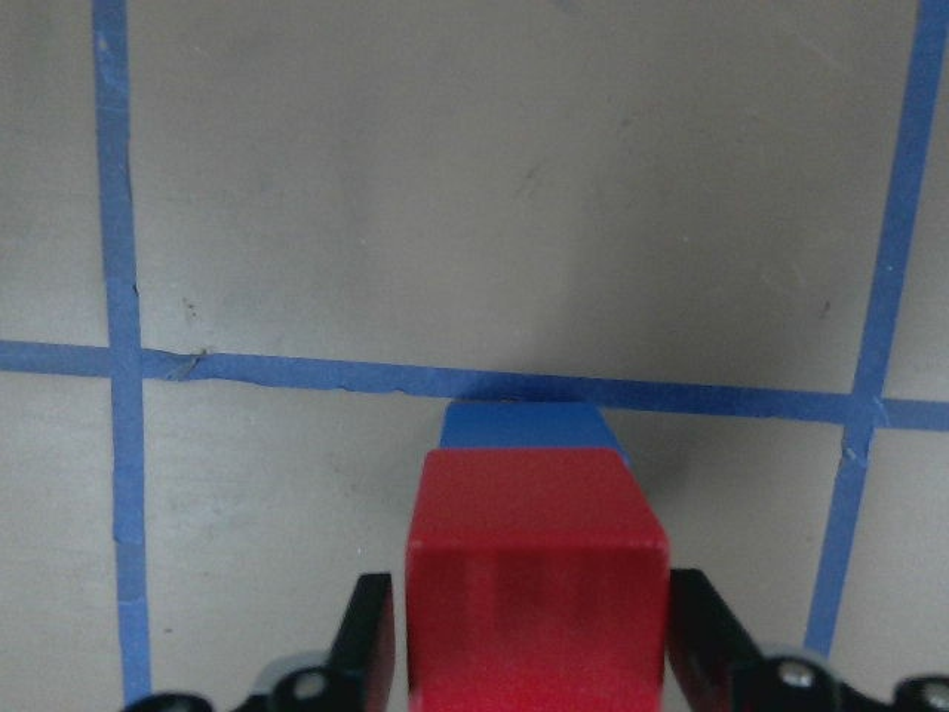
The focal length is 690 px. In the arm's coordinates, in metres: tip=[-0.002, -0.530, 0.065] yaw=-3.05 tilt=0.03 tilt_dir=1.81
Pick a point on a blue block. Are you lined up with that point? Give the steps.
Blue block: at (527, 424)
Spot straight below the gripper: (528, 604)
Error right in the image ~ 0.003 m
Error up in the image ~ 0.033 m
Image right, in the arm's axes = (cos(yaw), sin(yaw)) = (cos(-3.05), sin(-3.05)) = (-0.996, -0.091)
Image up, in the arm's axes = (-sin(yaw), cos(yaw)) = (0.091, -0.996)
Move = error right * image right + error up * image up = 0.003 * (-0.996, -0.091) + 0.033 * (0.091, -0.996) = (0.000, -0.033) m
Goal = tip + move = (-0.002, -0.530) + (0.000, -0.033) = (-0.002, -0.563) m
Distance to move = sqrt(0.000**2 + (-0.033)**2) = 0.033 m
Lined up (within 0.02 m)? 0.033 >= 0.02, so no
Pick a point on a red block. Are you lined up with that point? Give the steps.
Red block: at (534, 595)
Spot straight below the gripper: (528, 604)
Error right in the image ~ 0.000 m
Error up in the image ~ 0.017 m
Image right, in the arm's axes = (cos(yaw), sin(yaw)) = (cos(-3.05), sin(-3.05)) = (-0.996, -0.091)
Image up, in the arm's axes = (-sin(yaw), cos(yaw)) = (0.091, -0.996)
Move = error right * image right + error up * image up = 0.000 * (-0.996, -0.091) + 0.017 * (0.091, -0.996) = (0.002, -0.017) m
Goal = tip + move = (-0.002, -0.530) + (0.002, -0.017) = (0.000, -0.547) m
Distance to move = sqrt(0.002**2 + (-0.017)**2) = 0.017 m
Lined up (within 0.02 m)? 0.017 < 0.02, so yes
